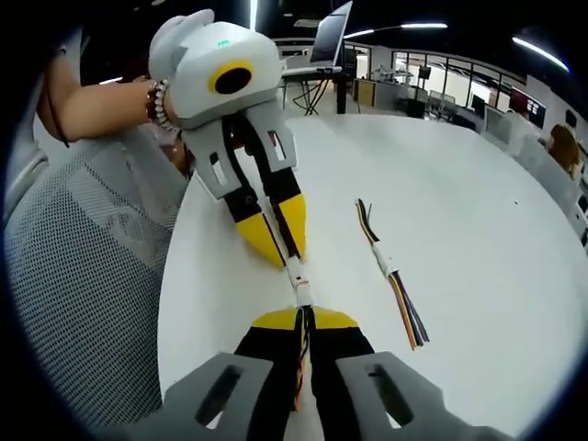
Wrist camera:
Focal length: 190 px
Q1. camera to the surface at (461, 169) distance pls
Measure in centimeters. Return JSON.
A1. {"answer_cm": 28.9}

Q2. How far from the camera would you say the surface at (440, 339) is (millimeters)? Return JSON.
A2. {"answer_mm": 102}

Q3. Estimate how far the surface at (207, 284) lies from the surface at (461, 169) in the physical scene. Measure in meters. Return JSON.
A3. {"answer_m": 0.468}

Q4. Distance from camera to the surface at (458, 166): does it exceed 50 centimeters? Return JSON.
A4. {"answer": false}

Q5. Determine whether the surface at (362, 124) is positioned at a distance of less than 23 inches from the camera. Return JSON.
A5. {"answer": true}

